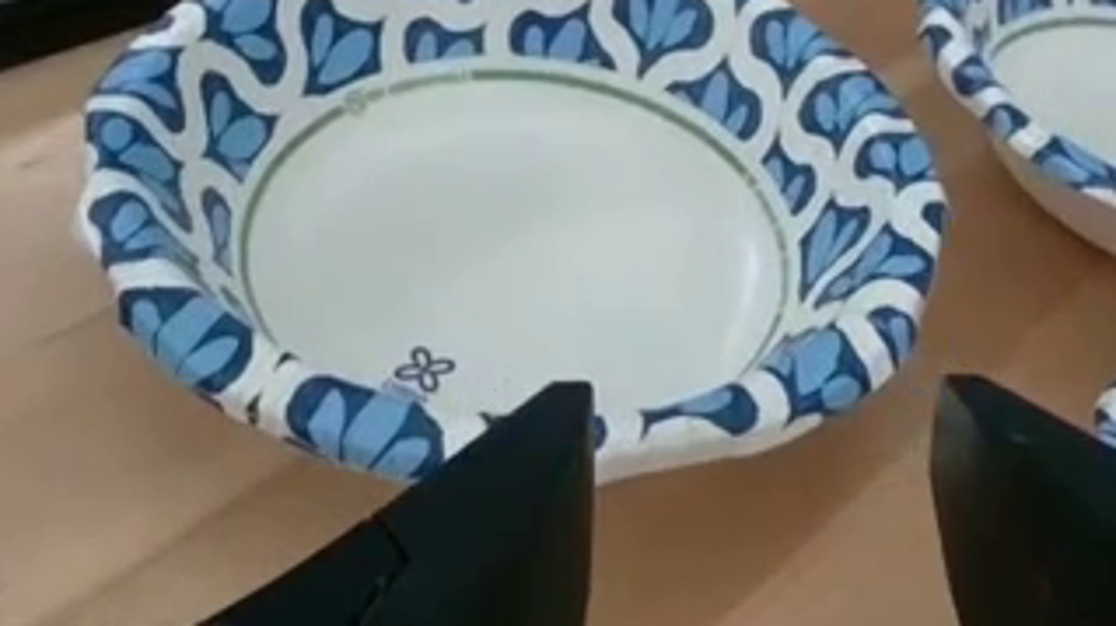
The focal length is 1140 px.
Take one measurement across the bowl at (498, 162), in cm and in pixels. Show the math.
Actual size ≈ 17.0 cm
Edges: (82, 202), (942, 202)
Apparent size = 942 − 82 = 860 px
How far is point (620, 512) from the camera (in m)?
0.222
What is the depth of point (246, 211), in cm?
25.5
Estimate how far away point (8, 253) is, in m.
0.252
